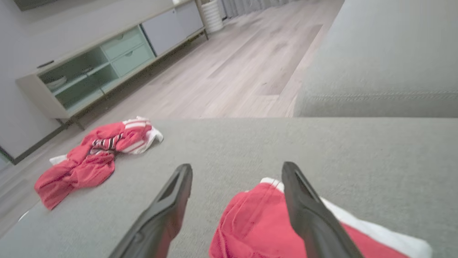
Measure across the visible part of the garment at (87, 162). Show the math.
Actual size ~ 23.6 cm
Endpoints: (40, 196), (148, 120)
Apparent size = sqrt((148 - 40)**2 + (196 - 120)**2) = 132 px
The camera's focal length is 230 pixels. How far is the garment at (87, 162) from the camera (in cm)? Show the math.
Depth = focal length * actual size / apparent size = 230 * 23.6 / 132 = 41.1 cm
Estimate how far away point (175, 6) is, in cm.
239.2
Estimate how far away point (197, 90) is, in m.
1.67
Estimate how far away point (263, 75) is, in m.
1.51
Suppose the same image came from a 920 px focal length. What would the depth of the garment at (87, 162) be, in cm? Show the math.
Depth = focal length * actual size / apparent size = 920 * 23.6 / 132 = 164.5 cm
